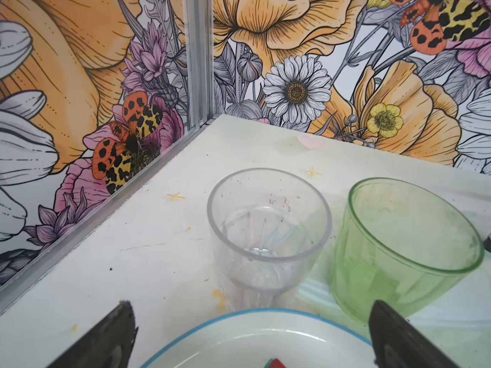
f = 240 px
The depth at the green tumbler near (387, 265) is 14.4 centimetres.
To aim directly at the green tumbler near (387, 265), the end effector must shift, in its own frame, down.
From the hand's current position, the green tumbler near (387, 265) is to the right.
